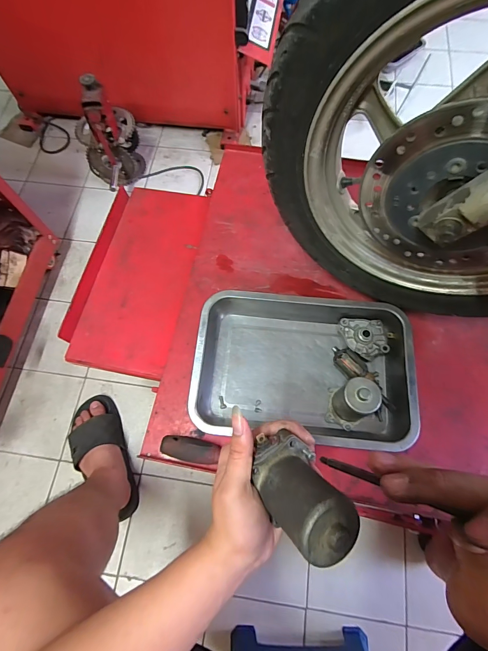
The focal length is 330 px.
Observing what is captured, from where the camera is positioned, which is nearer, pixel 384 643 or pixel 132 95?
pixel 384 643

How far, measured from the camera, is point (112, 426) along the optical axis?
29.95 inches

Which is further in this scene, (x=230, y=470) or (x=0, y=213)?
(x=0, y=213)

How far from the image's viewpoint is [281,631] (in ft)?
2.150

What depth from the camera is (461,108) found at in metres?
0.266

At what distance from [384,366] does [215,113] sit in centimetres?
94.8

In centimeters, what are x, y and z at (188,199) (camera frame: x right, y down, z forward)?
(-10.6, -24.2, 62.7)

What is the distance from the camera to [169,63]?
0.972m

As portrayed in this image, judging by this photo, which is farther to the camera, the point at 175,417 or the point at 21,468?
the point at 21,468

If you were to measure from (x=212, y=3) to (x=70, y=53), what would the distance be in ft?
1.599

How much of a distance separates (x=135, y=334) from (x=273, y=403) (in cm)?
25.0

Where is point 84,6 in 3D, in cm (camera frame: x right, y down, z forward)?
(-43.1, -86.2, 88.4)

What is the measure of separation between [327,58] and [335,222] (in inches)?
7.52

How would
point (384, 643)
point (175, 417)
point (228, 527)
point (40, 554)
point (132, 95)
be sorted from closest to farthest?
1. point (228, 527)
2. point (40, 554)
3. point (175, 417)
4. point (384, 643)
5. point (132, 95)

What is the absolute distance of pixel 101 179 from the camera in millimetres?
1065

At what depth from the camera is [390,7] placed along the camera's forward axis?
25.1 centimetres

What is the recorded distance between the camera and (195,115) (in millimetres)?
1065

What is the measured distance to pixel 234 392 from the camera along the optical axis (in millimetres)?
493

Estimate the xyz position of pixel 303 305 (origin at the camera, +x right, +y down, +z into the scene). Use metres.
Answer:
(0.095, -0.032, 0.522)

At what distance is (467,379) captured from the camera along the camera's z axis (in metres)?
0.495

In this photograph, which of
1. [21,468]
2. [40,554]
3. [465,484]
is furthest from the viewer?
[21,468]

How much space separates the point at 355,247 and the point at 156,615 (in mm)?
458

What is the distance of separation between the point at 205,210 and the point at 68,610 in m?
0.581
